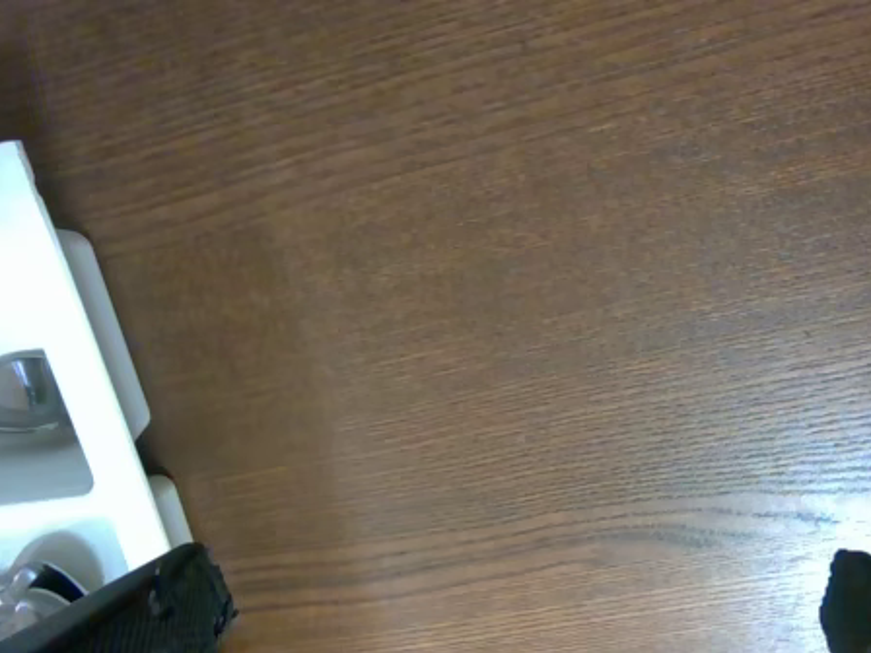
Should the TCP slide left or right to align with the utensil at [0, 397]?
Left
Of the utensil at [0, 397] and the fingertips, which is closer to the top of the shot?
The utensil at [0, 397]
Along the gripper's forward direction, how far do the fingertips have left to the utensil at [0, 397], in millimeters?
153mm
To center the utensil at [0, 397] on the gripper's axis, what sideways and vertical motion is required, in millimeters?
Left 216mm, down 55mm
